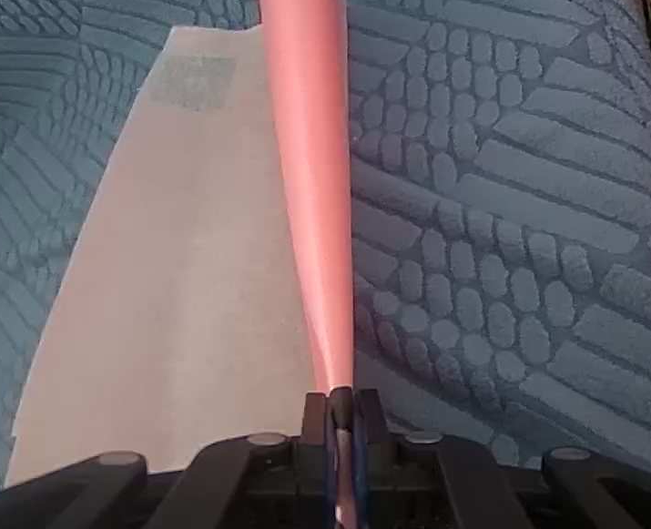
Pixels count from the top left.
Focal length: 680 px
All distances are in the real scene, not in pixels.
Point (x=620, y=151) and point (x=641, y=70) are 0.036 m apart.
Seen from the camera, point (x=638, y=220) lies at a depth of 0.166 m.
The distance of point (x=197, y=18) from point (x=638, y=220) is about 0.209 m.
Of point (x=23, y=119) and point (x=620, y=151), the camera is farther from point (x=23, y=119).
distance from point (x=368, y=169) to point (x=23, y=119) is roughly 0.229 m
Point (x=368, y=169) lies at roughly 0.212 m from the camera.
The photo places point (x=641, y=70) at a depth of 0.189 m.
